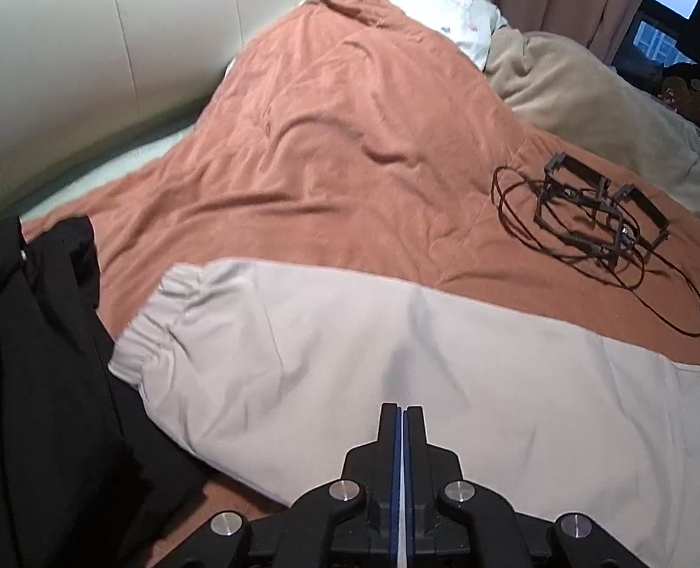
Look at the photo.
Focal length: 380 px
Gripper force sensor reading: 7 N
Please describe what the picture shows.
A dark gripper points towards a pale garment with a gathered elastic end, which lies near a black fabric item and a dark framed object with cables.

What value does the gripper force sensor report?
7 N

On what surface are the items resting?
The items are resting on a bed with a rust-coloured cover.

Camera-to-point (465, 549) range? Use a full sentence.
Point (465, 549) is at a depth of 5.6cm.

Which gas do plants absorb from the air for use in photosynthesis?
Carbon dioxide

Does the gap between the lens and point (516, 18) exceed 60cm?
yes

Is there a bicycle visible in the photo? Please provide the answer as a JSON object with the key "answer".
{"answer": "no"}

